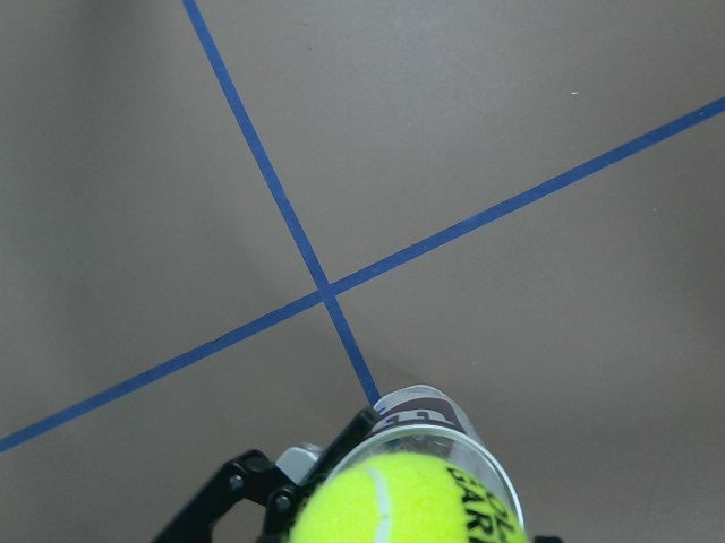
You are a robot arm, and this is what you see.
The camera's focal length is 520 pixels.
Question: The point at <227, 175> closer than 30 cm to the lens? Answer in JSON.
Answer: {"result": false}

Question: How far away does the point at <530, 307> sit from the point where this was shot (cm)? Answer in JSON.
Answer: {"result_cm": 39.6}

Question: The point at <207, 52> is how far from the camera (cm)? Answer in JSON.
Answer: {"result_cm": 43.2}

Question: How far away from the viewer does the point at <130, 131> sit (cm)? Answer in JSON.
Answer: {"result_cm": 43.2}

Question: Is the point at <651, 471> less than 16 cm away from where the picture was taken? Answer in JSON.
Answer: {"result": false}

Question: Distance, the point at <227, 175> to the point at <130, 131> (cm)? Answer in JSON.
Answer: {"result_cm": 9.1}

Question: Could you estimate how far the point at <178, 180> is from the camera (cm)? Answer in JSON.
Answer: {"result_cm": 42.6}

